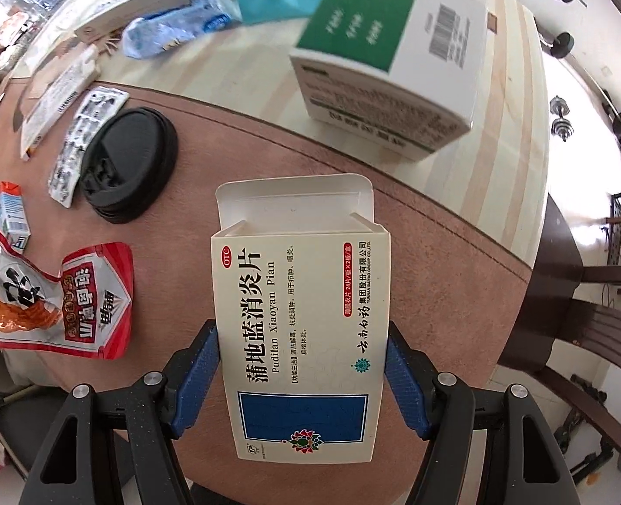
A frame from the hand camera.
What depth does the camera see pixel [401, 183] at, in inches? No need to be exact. around 6 inches
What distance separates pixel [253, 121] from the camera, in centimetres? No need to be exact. around 15 centimetres
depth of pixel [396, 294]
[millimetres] around 137 millimetres
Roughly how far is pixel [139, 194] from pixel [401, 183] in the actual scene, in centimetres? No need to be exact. around 16 centimetres
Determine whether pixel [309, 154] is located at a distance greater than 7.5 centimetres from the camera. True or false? true
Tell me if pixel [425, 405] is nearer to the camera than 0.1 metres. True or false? true
